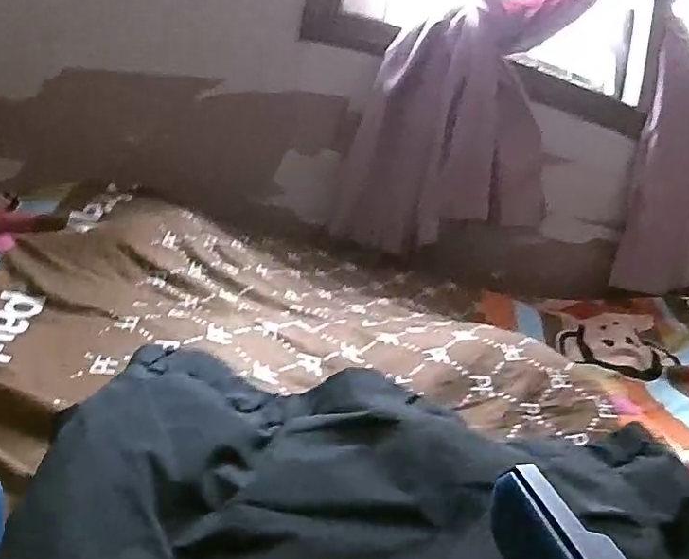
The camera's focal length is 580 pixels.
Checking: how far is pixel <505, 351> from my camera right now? 72.4 cm
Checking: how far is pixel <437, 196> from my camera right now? 119.0 cm
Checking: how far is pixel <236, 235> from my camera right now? 107.8 cm
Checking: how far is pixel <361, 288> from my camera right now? 104.8 cm
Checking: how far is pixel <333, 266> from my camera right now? 111.2 cm
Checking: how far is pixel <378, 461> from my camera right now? 30.4 cm
